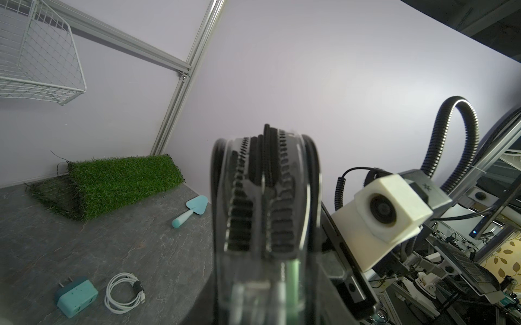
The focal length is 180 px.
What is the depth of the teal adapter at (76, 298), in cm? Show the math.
Actual size ≈ 5.1 cm
Endpoints: (66, 284), (84, 308)
Size in pixels = √((84 - 66)² + (308 - 284)²) = 30 px
Depth = focal length · actual size / size in pixels = 180 · 5.1 / 30 = 30.6 cm
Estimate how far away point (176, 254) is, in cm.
51.0
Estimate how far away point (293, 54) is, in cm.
67.5
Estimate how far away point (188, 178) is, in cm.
83.8
